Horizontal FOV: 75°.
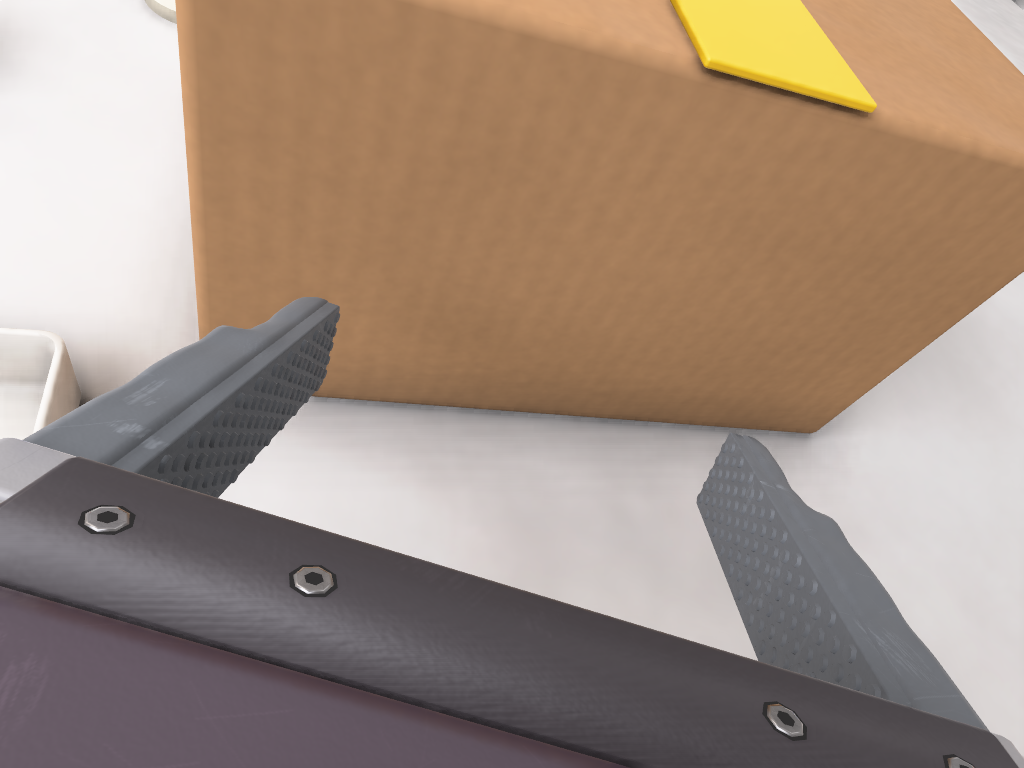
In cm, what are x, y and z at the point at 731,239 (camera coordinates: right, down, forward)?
(7.9, -5.2, 23.9)

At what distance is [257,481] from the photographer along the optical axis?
0.262m

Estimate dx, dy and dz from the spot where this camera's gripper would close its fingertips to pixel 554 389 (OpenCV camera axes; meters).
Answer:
(0.016, -0.004, 0.121)

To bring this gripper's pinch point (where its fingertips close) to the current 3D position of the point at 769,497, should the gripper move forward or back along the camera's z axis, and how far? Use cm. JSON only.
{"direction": "back", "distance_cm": 3.4}

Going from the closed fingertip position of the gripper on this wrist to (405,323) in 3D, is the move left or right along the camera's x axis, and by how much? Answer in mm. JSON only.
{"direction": "left", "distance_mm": 45}

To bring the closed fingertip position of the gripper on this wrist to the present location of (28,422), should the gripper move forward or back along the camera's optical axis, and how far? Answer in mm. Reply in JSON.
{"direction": "forward", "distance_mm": 59}

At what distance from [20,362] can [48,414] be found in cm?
3.9

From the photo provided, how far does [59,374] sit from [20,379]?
36 mm

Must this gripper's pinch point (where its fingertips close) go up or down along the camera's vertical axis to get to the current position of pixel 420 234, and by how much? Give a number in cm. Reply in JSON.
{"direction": "up", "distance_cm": 5.6}

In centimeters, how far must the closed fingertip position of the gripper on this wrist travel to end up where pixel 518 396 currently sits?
12.2

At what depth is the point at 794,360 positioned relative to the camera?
31.1 centimetres

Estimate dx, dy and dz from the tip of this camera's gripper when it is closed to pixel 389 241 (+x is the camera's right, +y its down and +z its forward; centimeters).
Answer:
(-4.4, -5.4, 3.5)

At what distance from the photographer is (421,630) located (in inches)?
2.55

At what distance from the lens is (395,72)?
0.173m

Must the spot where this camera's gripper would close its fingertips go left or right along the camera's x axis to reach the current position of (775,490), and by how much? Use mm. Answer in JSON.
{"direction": "right", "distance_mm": 58}

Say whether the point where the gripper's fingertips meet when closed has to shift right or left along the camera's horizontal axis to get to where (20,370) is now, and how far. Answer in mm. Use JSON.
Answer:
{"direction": "left", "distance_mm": 184}

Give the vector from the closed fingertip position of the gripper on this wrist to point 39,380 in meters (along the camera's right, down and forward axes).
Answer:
(-0.181, -0.008, 0.065)

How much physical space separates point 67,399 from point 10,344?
26 millimetres

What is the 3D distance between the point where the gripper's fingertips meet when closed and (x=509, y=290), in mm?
74

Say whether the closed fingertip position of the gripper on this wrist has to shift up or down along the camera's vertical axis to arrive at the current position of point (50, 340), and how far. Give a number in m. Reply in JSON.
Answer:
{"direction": "up", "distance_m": 0.022}
